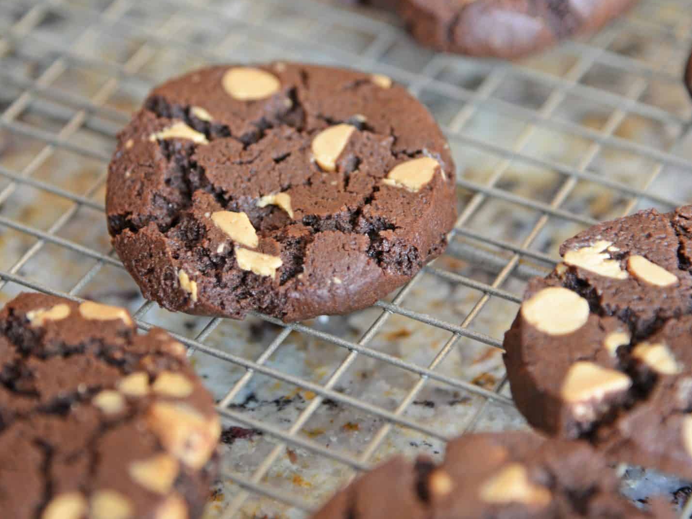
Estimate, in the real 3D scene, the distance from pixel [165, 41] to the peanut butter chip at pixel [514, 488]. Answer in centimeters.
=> The actual distance between pixel [165, 41] and the peanut butter chip at pixel [514, 488] is close to 17.2 centimeters.
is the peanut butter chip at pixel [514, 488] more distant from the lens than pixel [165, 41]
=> No.
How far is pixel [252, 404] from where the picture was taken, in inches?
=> The z-distance from the camera to pixel [252, 404] is 14.2 inches.
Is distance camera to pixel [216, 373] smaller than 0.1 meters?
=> No.
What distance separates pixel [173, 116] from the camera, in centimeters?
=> In camera coordinates, pixel [173, 116] has a depth of 38.6 centimeters.
